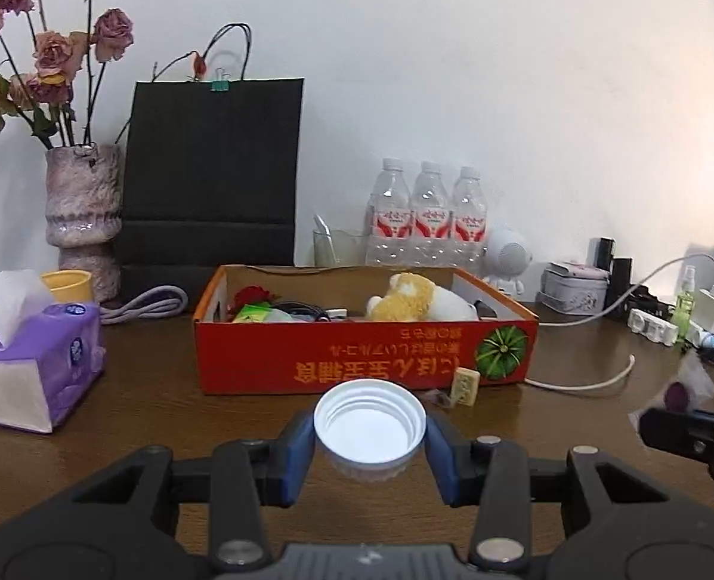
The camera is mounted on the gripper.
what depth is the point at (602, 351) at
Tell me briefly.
The point at (602, 351) is at a depth of 0.559 meters.
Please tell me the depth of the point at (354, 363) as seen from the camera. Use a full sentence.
The point at (354, 363) appears at a camera distance of 0.399 meters.
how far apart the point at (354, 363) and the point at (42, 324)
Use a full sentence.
The 3D distance between the point at (354, 363) and the point at (42, 324) comes to 0.287 meters.
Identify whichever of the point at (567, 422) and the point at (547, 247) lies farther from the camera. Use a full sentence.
Of the two, the point at (567, 422) and the point at (547, 247), the farther is the point at (547, 247).
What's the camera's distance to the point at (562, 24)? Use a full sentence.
The photo places the point at (562, 24) at a depth of 0.668 meters.
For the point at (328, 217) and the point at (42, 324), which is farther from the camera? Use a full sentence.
Of the point at (328, 217) and the point at (42, 324), the more distant from the viewpoint is the point at (328, 217).
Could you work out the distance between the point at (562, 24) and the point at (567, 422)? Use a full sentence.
Between the point at (562, 24) and the point at (567, 422), the distance is 0.719 meters.
